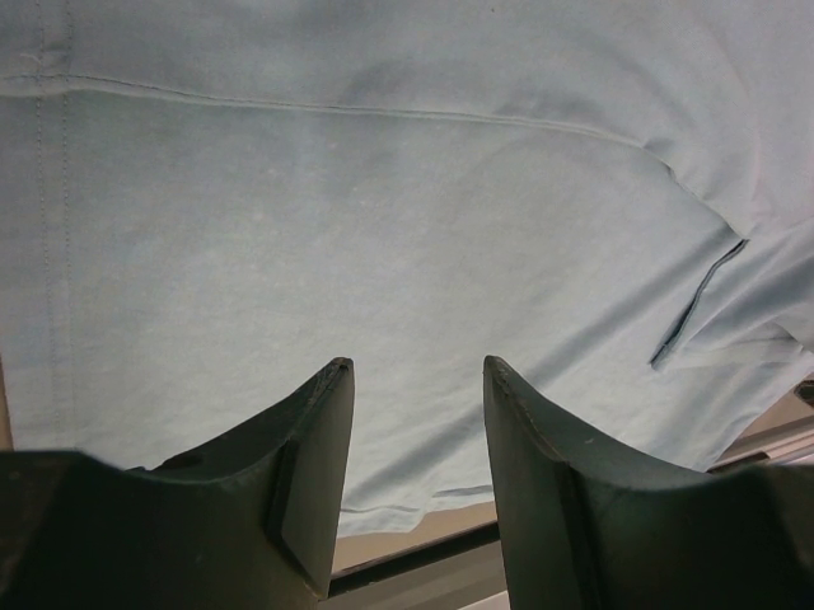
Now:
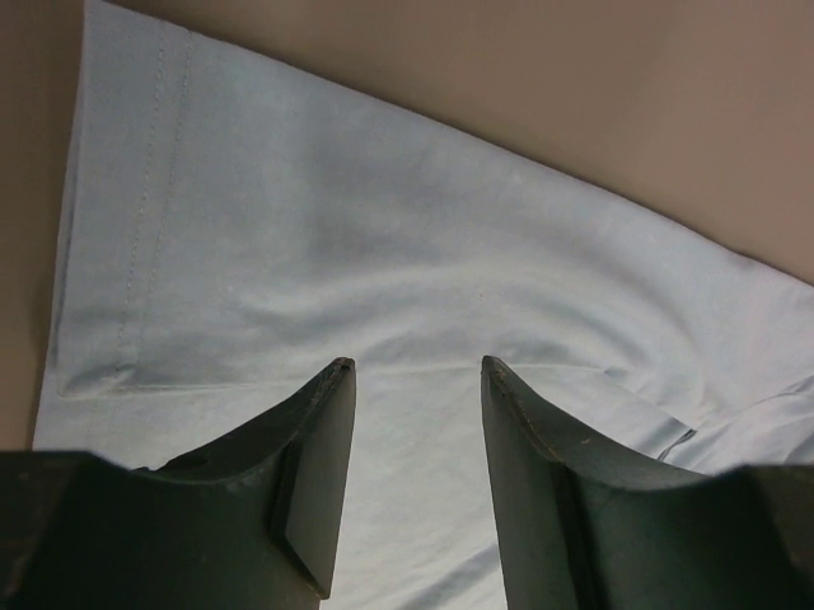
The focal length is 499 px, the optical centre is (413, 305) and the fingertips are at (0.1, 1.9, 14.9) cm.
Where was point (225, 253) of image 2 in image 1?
out of view
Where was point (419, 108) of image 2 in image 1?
out of view
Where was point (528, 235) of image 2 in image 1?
out of view
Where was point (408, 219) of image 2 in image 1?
out of view
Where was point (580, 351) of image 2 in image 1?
[616, 113]
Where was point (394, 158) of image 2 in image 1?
out of view
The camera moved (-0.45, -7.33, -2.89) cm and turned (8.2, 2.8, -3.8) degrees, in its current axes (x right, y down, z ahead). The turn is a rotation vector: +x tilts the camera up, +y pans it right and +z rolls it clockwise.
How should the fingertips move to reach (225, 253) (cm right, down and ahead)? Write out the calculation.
In image 1: out of view, so can't triangulate
Estimated depth ≈ 16.7 cm
Right of the camera = (x - centre x) * depth / focal length = (225 - 413) * 16.7 / 499 = -6.3 cm
Down from the camera = (y - centre y) * depth / focal length = (253 - 305) * 16.7 / 499 = -1.7 cm
From the fingertips = (right, down, depth) - fingertips = (-6.3, -1.7, 16.7) - (0.1, 1.9, 14.9) = (-6.4, -3.6, 1.8) cm
Would the fingertips close on that exact spot? no
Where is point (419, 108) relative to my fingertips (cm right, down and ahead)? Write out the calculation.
In image 1: out of view, so can't triangulate
Estimated depth ≈ 17.1 cm
Right of the camera = (x - centre x) * depth / focal length = (419 - 413) * 17.1 / 499 = 0.2 cm
Down from the camera = (y - centre y) * depth / focal length = (108 - 305) * 17.1 / 499 = -6.8 cm
From the fingertips = (right, down, depth) - fingertips = (0.2, -6.8, 17.1) - (0.1, 1.9, 14.9) = (0.1, -8.7, 2.2) cm
Would the fingertips close on that exact spot? no
